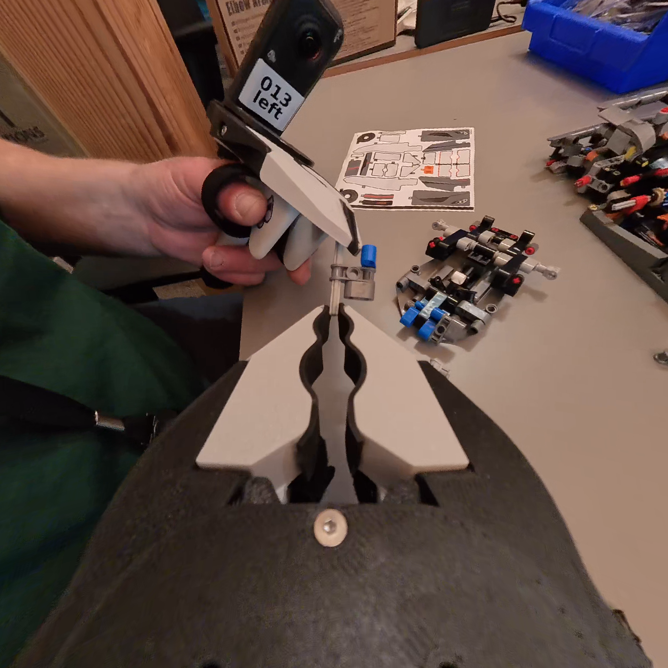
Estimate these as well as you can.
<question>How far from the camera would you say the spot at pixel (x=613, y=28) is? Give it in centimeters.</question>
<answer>It's about 31.2 cm away.</answer>
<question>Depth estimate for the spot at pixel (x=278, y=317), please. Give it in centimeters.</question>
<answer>About 24.2 cm from the camera.</answer>
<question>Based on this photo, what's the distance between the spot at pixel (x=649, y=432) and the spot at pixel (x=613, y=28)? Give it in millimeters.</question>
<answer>They're about 445 mm apart.</answer>
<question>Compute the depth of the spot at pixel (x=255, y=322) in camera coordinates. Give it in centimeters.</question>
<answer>It's about 24.3 cm away.</answer>
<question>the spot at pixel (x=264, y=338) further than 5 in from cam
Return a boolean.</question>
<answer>True</answer>
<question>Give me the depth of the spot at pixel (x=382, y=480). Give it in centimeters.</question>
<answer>It's about 7.2 cm away.</answer>
